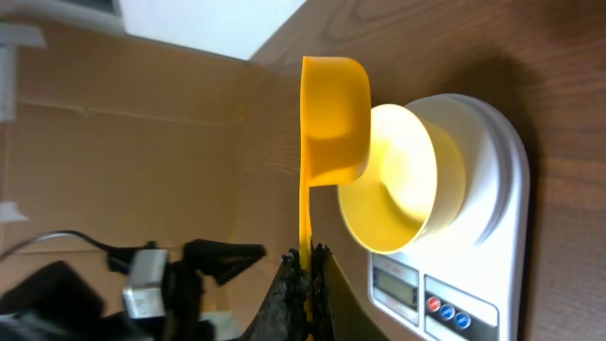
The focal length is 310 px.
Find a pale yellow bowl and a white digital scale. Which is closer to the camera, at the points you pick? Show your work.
Pale yellow bowl: at (401, 203), depth ≈ 28.3 cm
White digital scale: at (445, 285), depth ≈ 25.5 cm
Compare the depths: 25.5 < 28.3
Answer: white digital scale
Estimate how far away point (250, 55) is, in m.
0.939
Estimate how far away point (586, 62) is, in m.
0.199
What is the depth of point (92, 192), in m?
0.830
